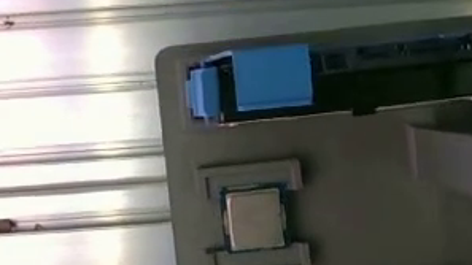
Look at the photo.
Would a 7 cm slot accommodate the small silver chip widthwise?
yep
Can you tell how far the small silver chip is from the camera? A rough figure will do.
35 cm
